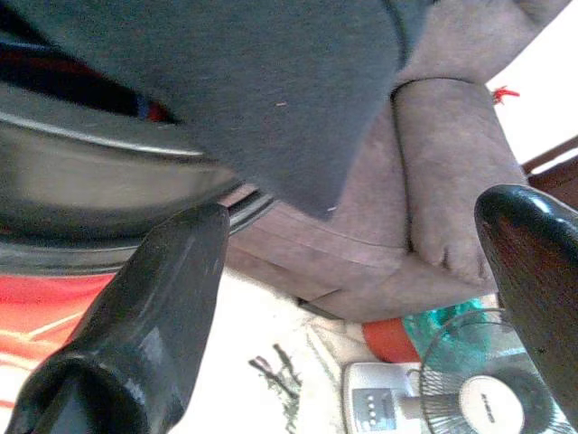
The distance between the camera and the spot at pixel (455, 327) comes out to eighty-two centimetres.
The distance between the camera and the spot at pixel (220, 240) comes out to ten centimetres.
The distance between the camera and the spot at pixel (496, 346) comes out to seventy-five centimetres.
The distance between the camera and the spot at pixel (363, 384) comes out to ninety-five centimetres.
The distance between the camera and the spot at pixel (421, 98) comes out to eighty-seven centimetres.
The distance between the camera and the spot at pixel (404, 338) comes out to ninety-four centimetres.
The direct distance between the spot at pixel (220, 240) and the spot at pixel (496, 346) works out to eighty-three centimetres.
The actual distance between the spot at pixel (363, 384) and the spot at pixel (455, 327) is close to thirty centimetres.
